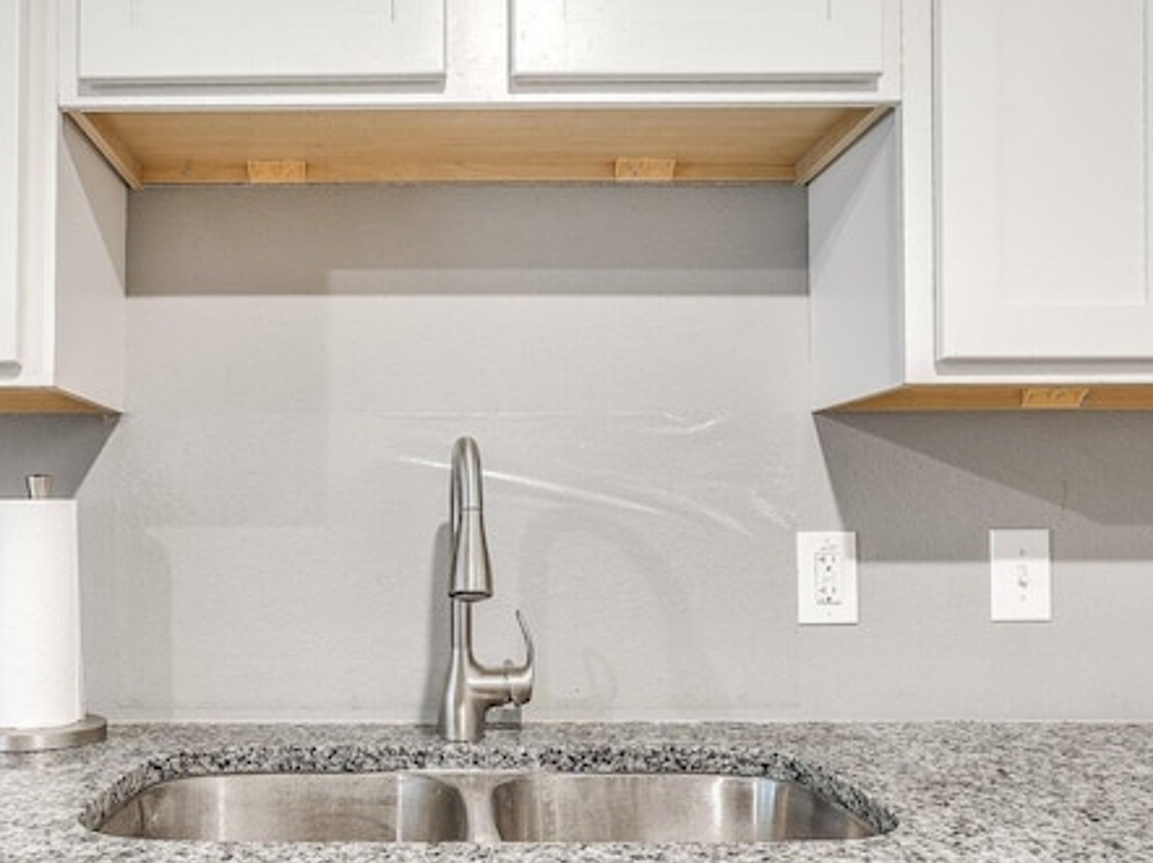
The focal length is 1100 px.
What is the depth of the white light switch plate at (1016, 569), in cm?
156.2
